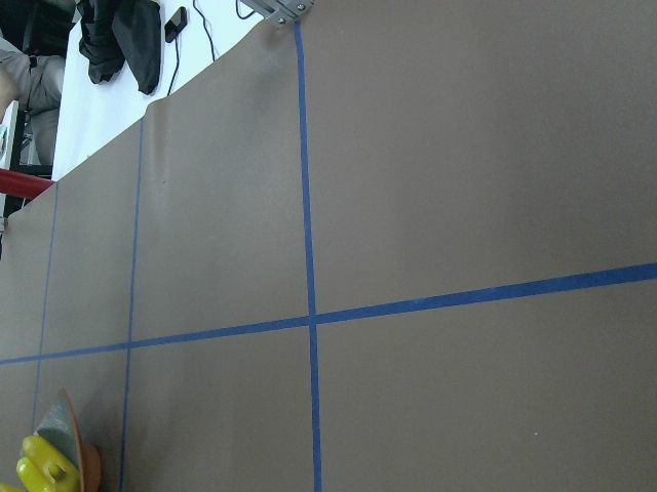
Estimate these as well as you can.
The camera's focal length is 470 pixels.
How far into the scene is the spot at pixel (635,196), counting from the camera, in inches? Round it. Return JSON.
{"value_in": 12}
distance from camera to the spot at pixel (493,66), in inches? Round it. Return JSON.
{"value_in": 16}
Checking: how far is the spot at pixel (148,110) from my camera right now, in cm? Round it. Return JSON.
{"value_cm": 82}
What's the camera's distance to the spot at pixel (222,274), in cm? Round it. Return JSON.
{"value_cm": 61}
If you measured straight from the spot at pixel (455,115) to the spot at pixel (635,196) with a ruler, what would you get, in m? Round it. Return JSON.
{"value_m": 0.16}
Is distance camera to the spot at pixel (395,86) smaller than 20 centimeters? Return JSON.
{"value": false}
